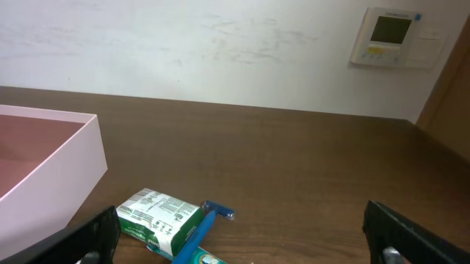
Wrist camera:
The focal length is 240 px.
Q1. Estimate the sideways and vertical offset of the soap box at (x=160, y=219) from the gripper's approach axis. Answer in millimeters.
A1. 76 mm to the left and 116 mm down.

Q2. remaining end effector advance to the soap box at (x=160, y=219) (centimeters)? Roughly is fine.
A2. 11 cm.

